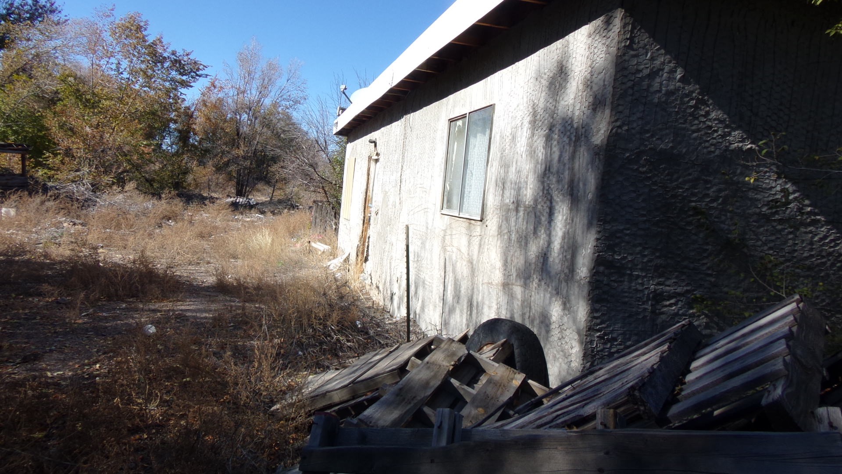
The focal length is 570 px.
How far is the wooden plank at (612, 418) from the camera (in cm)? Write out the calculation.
Opposite edges: (595, 421), (625, 421)
Physical size ~ 10.3 cm
Size in pixels = 625 - 595 = 30 px
Distance from the camera = focal length * physical size / size in pixels = 570 * 10.3 / 30 = 195.7 cm
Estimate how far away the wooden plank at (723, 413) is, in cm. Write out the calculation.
Opposite edges: (668, 428), (763, 392)
Physical size ~ 34.6 cm
Size in pixels = sqrt((763 - 668)**2 + (428 - 392)**2) = 102 px
Distance from the camera = focal length * physical size / size in pixels = 570 * 34.6 / 102 = 193.4 cm
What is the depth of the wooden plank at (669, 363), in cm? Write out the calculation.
Opposite edges: (693, 324), (644, 411)
Physical size ~ 41.3 cm
Size in pixels = sqrt((693 - 644)**2 + (411 - 324)**2) = 100 px
Distance from the camera = focal length * physical size / size in pixels = 570 * 41.3 / 100 = 235.4 cm
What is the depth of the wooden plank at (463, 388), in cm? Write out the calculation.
Opposite edges: (448, 378), (475, 393)
Physical size ~ 18.6 cm
Size in pixels = sqrt((475 - 448)**2 + (393 - 378)**2) = 31 px
Distance from the camera = focal length * physical size / size in pixels = 570 * 18.6 / 31 = 342.0 cm
